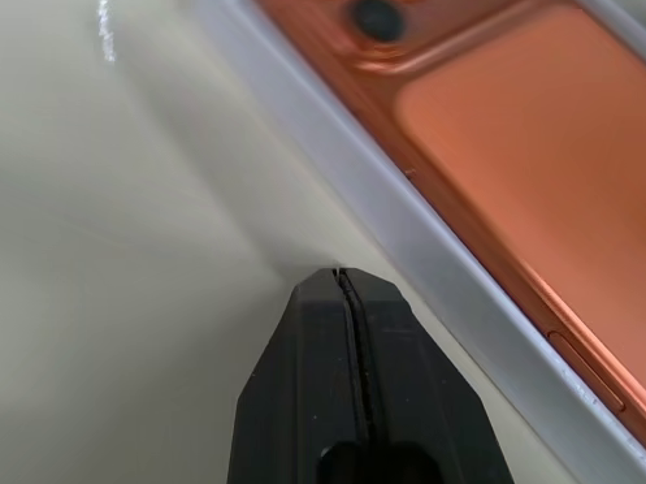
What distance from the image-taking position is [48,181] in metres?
0.096

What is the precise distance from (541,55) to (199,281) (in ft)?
0.283

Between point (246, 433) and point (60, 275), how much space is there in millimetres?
53

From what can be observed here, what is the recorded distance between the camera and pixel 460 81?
0.106 metres

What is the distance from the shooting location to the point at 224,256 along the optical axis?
0.323 ft

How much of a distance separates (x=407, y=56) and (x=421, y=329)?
2.37 inches

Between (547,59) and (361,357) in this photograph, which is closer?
(361,357)

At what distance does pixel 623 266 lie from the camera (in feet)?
0.317

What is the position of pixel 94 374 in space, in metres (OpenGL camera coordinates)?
(-0.038, -0.022, -0.084)

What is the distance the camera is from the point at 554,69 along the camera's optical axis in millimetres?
112

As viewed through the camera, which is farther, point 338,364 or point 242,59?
point 242,59

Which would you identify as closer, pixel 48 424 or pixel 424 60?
pixel 48 424

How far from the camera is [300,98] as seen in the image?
0.344 feet

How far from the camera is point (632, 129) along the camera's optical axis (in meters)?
0.111

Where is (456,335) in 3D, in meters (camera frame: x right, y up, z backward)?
(0.026, -0.018, -0.102)

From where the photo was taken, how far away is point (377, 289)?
81mm

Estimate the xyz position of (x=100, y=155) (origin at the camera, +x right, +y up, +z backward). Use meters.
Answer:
(-0.044, 0.017, -0.100)

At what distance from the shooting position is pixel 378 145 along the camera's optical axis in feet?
0.322

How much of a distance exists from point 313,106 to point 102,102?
4.5cm

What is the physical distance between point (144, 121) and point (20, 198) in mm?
29
